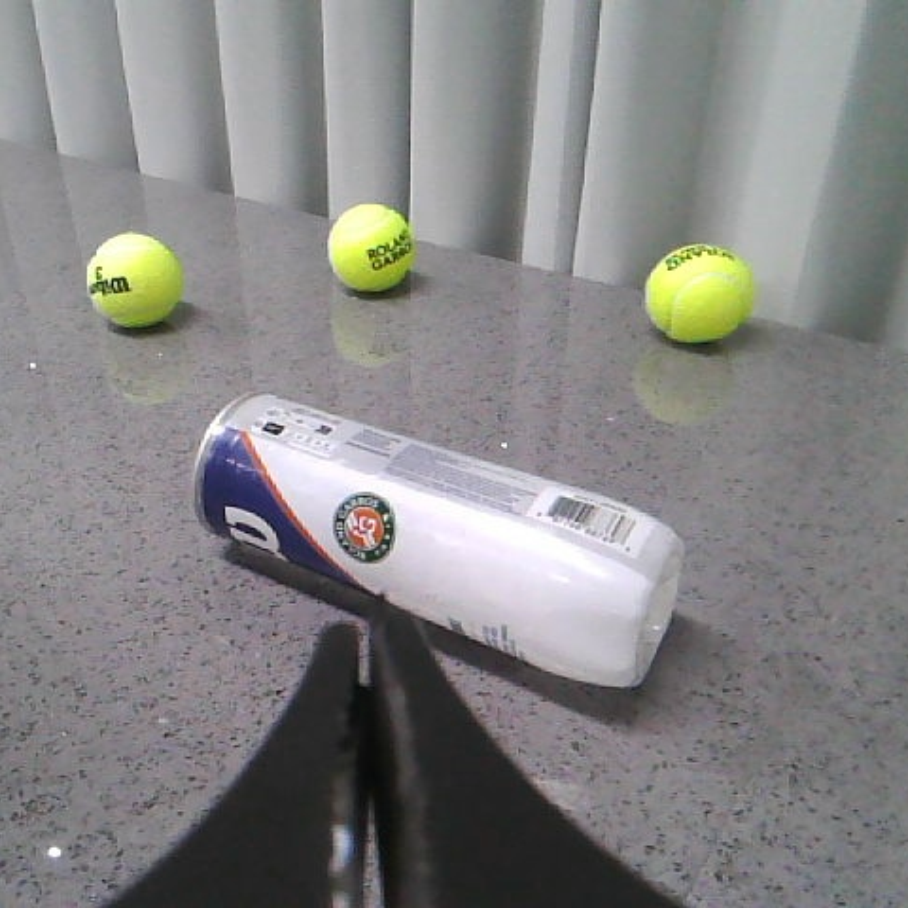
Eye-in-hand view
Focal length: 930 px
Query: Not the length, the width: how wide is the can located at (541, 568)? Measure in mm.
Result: approximately 69 mm
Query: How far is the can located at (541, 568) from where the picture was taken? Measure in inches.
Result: approximately 14.0 in
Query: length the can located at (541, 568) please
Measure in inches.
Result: approximately 8.5 in
